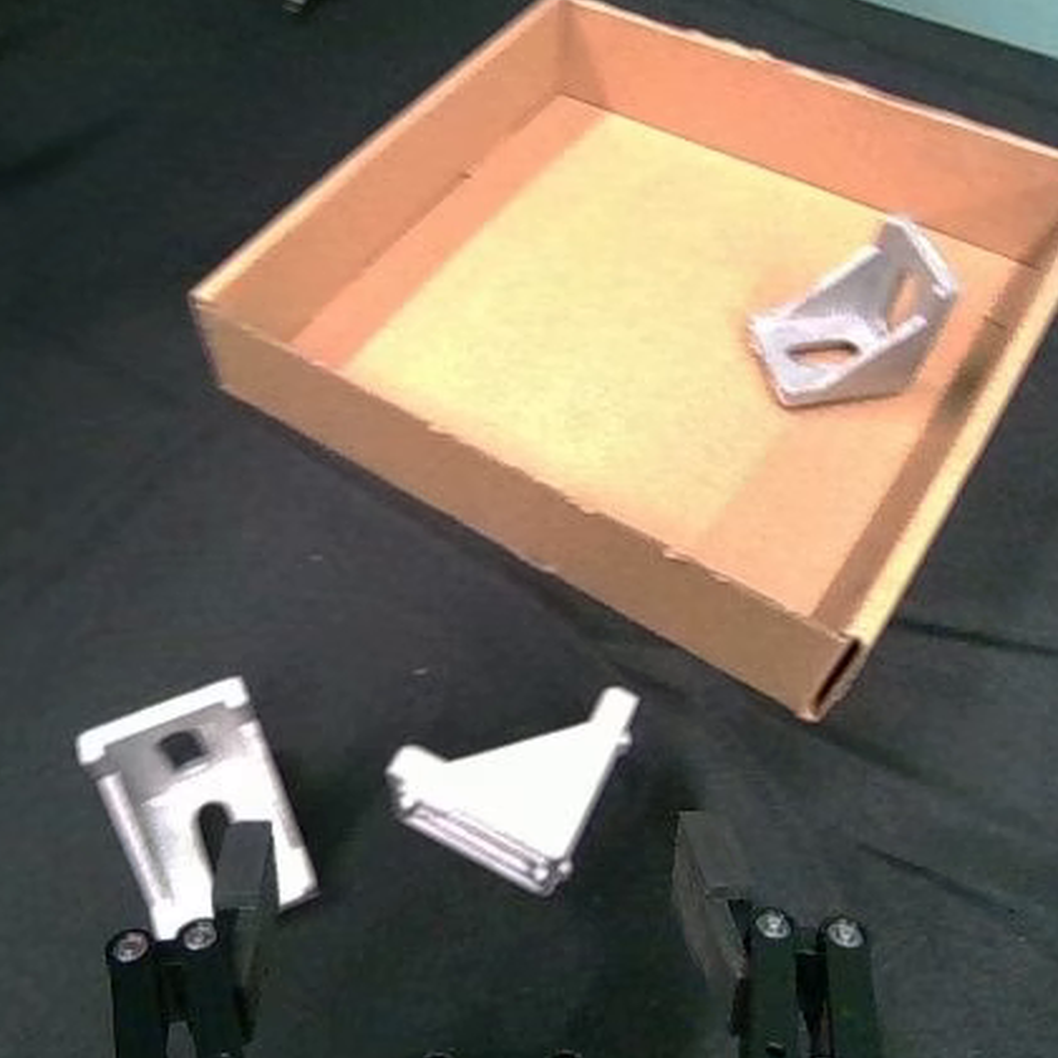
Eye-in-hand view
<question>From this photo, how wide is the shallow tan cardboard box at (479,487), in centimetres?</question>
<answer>About 20.3 centimetres</answer>
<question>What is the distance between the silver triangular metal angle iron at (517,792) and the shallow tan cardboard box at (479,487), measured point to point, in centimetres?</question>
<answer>About 8.5 centimetres</answer>
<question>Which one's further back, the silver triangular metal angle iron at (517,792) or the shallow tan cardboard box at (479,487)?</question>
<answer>The shallow tan cardboard box</answer>
